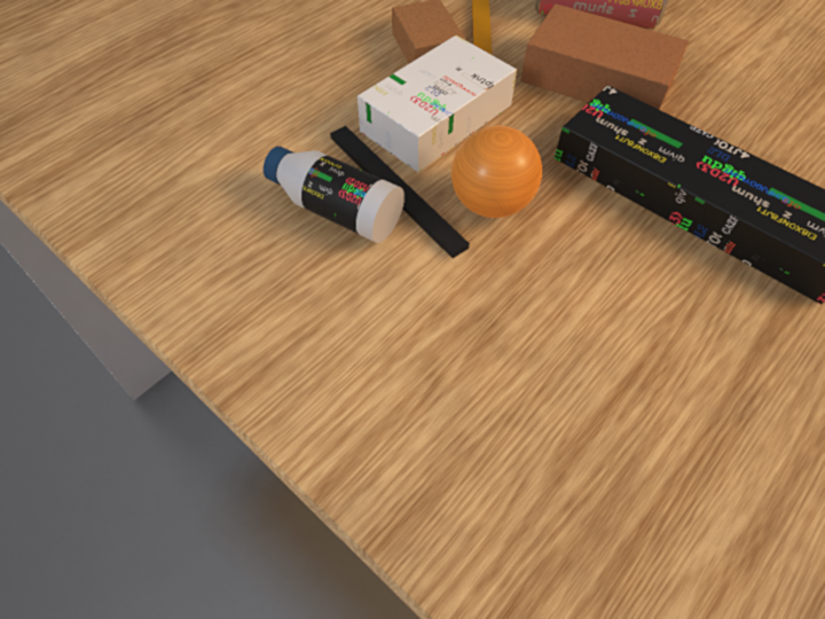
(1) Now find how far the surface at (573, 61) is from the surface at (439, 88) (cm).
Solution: 13.5
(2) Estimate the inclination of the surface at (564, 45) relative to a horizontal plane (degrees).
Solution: 0
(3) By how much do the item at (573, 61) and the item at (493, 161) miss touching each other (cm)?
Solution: 13.1
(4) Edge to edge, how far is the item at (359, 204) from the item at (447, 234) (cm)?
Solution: 0.8
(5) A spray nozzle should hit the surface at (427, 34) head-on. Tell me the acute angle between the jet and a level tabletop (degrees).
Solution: 90
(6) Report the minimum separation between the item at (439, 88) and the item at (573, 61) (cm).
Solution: 3.6
